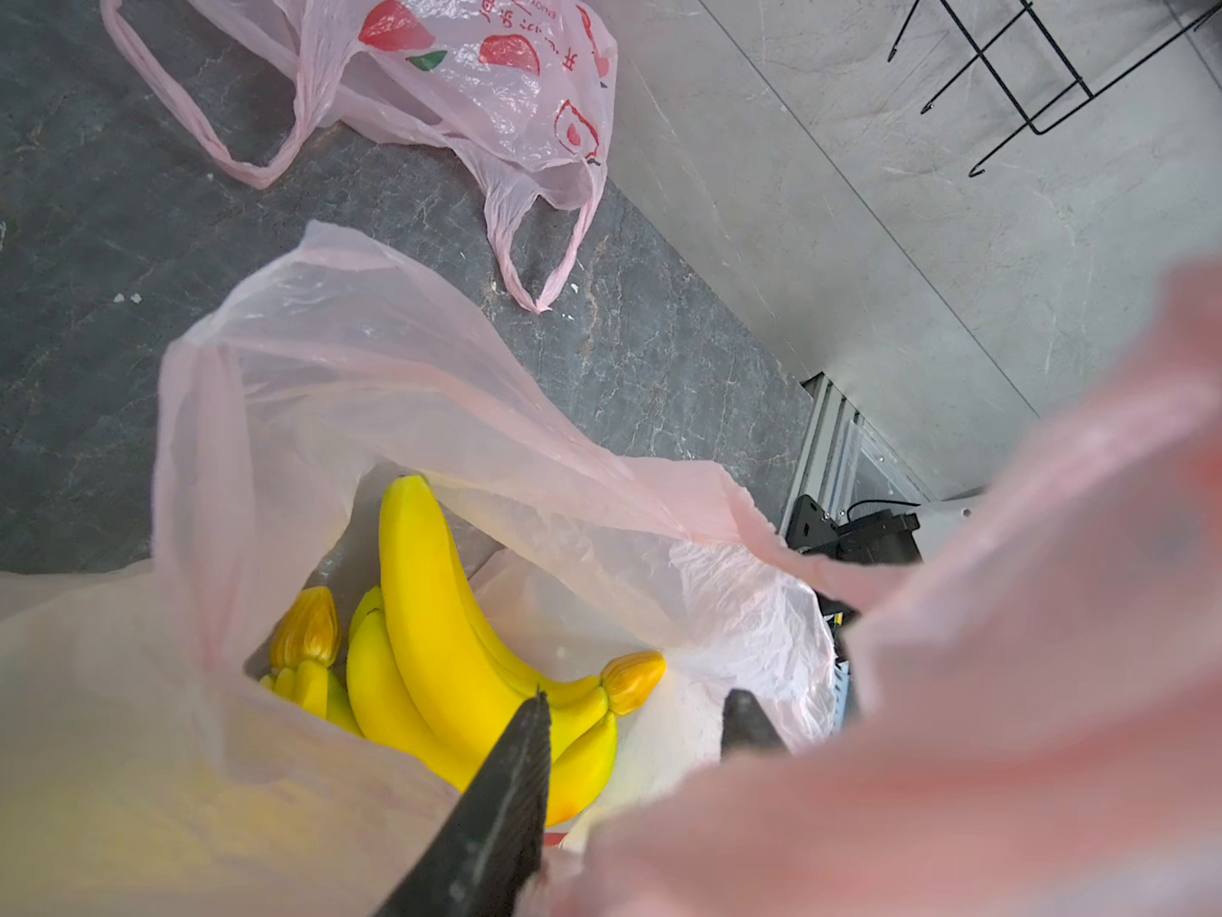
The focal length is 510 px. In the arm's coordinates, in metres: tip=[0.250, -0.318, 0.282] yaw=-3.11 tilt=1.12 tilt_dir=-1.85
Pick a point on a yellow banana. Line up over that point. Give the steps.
Yellow banana: at (391, 720)
Where the gripper would land: (384, 763)
Offset right in the image ≈ -0.013 m
Offset up in the image ≈ 0.013 m
Image right, in the arm's axes = (cos(yaw), sin(yaw)) = (cos(-3.11), sin(-3.11)) = (-1.000, -0.032)
Image up, in the arm's axes = (-sin(yaw), cos(yaw)) = (0.032, -1.000)
Move = offset right × image right + offset up × image up = -0.013 × (-1.000, -0.032) + 0.013 × (0.032, -1.000) = (0.013, -0.013) m
Goal = tip + move = (0.250, -0.318) + (0.013, -0.013) = (0.263, -0.331) m
Length of the move = √(0.013² + (-0.013)²) = 0.018 m
Lined up before moving (within 0.02 m)? 0.018 < 0.02, so yes
